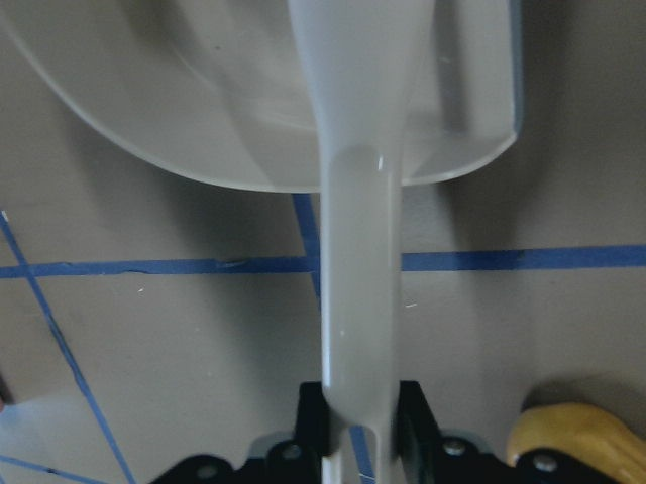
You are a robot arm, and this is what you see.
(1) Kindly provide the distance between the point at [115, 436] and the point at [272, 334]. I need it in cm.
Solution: ~21.9 cm
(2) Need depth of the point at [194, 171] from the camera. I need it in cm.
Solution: ~17.9 cm
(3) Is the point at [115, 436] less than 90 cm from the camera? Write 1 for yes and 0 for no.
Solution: 1
